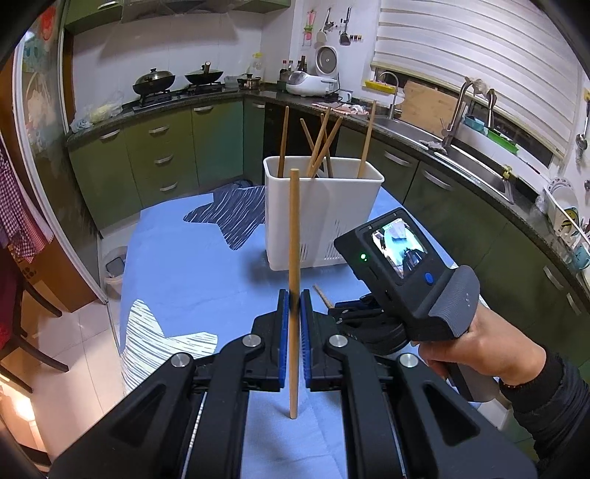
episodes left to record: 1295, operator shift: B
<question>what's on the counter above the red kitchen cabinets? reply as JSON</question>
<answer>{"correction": "the cabinets are green, not red", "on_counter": ["stove with pans", "sink", "dish rack"]}</answer>
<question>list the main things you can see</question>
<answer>A white bin holding wooden sticks on a blue-covered table, a stick by the black gripper jaws, a hand holding a device with a screen, green cabinets, a stove with pans, and a sink.</answer>
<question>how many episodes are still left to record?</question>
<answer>There are 1295 episodes left to record.</answer>
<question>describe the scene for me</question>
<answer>This is a kitchen with dark green cabinets, a stove on the far counter and a sink along the right under a window blind. In the middle is a table with a blue cover, where a white container holds several wooden sticks and another stick stands upright at the black gripper jaws. A person's hand reaches in from the right, holding a black device with a small screen.</answer>
<question>Estimate the distance from the camera to the spot at pixel 207,55. I need it in inches.</question>
<answer>The z-distance from the camera to the spot at pixel 207,55 is 53.3 inches.</answer>
